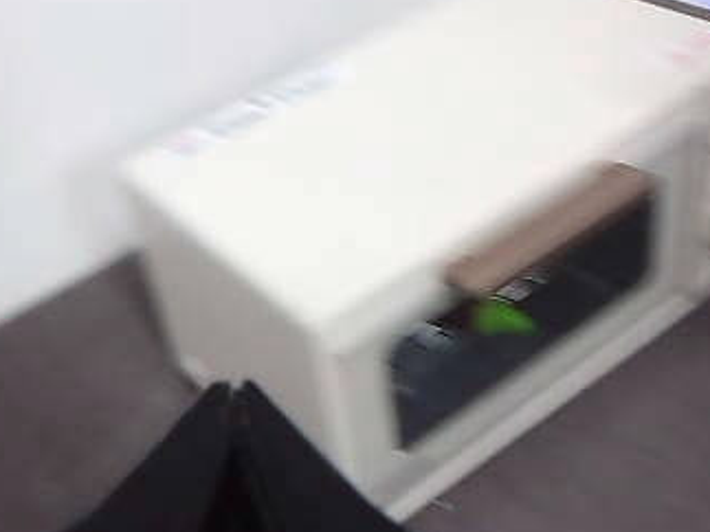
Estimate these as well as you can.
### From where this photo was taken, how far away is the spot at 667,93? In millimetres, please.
603

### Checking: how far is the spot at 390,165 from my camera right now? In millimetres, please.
577

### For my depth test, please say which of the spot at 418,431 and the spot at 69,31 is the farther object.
spot at 69,31

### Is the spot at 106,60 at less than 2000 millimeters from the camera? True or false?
True

